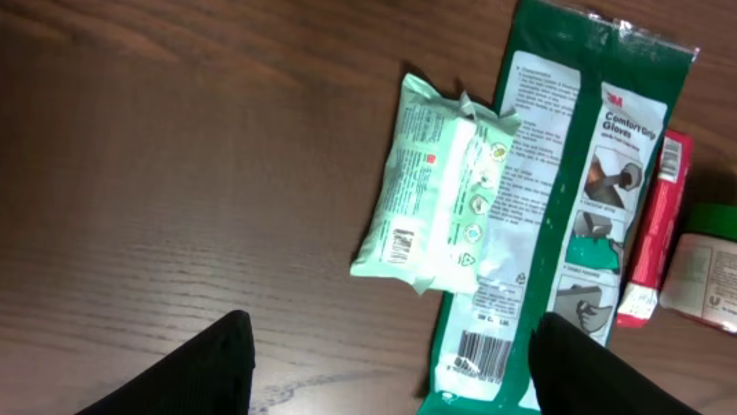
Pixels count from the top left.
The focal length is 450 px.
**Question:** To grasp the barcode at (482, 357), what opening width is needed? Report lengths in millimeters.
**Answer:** 35 mm

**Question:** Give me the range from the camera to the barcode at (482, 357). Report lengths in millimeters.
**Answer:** 306 mm

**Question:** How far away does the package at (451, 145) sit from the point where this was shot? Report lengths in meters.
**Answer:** 0.276 m

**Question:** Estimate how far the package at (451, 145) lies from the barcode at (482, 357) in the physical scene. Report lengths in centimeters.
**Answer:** 14.8 cm

